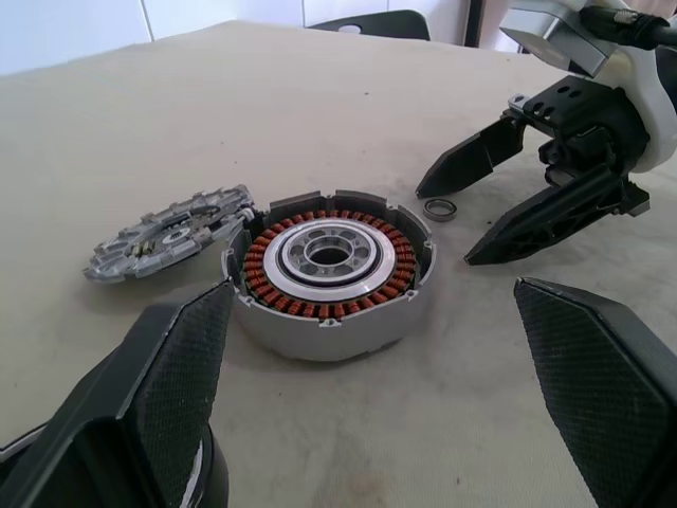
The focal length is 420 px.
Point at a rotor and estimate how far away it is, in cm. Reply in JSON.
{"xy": [170, 231], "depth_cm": 22.6}
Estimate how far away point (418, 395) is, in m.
0.155
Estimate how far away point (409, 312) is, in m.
0.165
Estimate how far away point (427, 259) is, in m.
0.181
